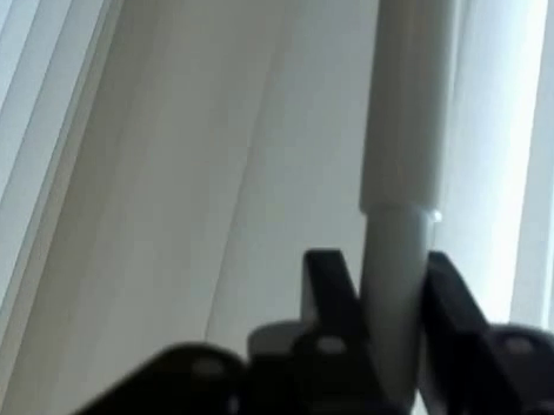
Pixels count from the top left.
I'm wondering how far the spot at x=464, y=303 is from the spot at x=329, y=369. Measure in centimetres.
The distance separating the spot at x=329, y=369 and the spot at x=464, y=303 is roughly 3.4 centimetres.
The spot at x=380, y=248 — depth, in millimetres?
From the lens, the spot at x=380, y=248 is about 154 millimetres away.
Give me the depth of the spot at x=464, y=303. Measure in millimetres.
The spot at x=464, y=303 lies at roughly 146 millimetres from the camera.
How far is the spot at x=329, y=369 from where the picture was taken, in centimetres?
In this image, the depth of the spot at x=329, y=369 is roughly 12.2 centimetres.
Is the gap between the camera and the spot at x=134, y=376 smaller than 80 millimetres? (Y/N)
N
